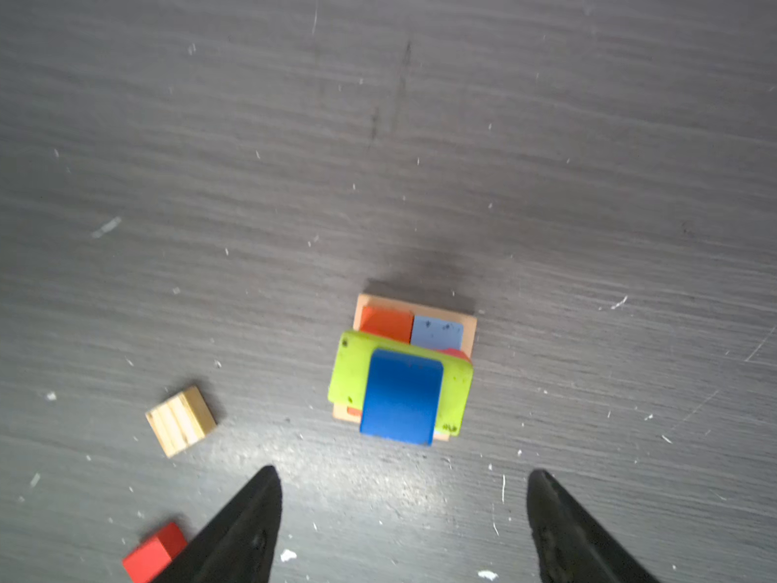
hand lined up w/ the lime green block at column 357, row 344 to within 0.42 inches? (Y/N)
Answer:
N
How deep is the dark blue block at column 403, row 385 relative to the fingertips, in the gripper's pointing direction, in inches?
Answer:
around 1.6 inches
Distance from the end of the fingers to the orange block at column 380, row 322, please. Use inches.
Answer:
around 4.0 inches
The light blue block at column 436, row 334, left or right of the fingertips, and how much, in inches?
Answer:
right 0.7 inches
How far is the lime green block at column 357, row 344 from where the picture was taken, in inches?
Answer:
around 5.7 inches
